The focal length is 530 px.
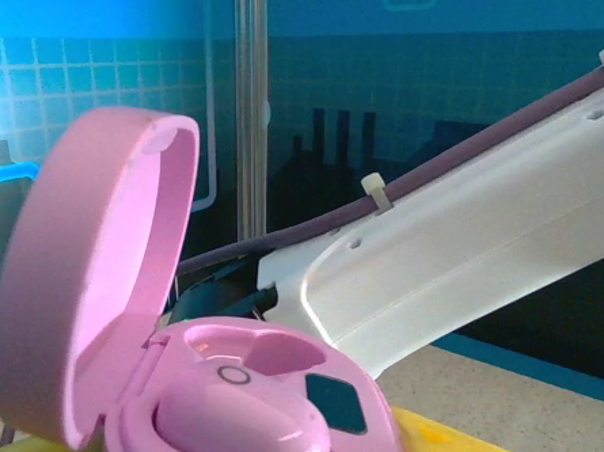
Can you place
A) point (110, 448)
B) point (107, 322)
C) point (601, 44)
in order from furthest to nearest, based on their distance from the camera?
point (601, 44) → point (107, 322) → point (110, 448)

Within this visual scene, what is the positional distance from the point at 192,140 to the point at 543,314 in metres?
0.725

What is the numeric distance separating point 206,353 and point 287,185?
81.5 cm

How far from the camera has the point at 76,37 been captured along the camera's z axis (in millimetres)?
629

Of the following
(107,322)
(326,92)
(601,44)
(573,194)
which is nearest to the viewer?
(107,322)

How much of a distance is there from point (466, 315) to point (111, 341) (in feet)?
0.501

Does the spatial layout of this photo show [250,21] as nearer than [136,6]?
No

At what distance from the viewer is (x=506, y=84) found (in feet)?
2.222

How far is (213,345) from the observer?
0.092 metres

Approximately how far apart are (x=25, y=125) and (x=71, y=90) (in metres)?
0.075

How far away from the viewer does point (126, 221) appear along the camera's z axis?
0.080 m

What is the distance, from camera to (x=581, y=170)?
0.189m

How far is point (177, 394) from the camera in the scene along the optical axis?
0.062 metres

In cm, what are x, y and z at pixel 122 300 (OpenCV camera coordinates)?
(-3.1, 1.3, 8.9)

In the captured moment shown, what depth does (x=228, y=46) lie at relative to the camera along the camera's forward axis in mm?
841

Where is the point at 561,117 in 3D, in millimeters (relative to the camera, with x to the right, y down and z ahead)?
(92, -39, 200)

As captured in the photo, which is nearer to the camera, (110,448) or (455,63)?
(110,448)

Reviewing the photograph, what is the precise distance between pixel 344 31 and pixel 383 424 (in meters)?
0.769

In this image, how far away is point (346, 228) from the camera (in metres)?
0.214

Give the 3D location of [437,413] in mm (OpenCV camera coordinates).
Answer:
(150, 209, 596)

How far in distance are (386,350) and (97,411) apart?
0.501 feet

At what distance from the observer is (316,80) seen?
820mm

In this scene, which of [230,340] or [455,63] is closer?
[230,340]
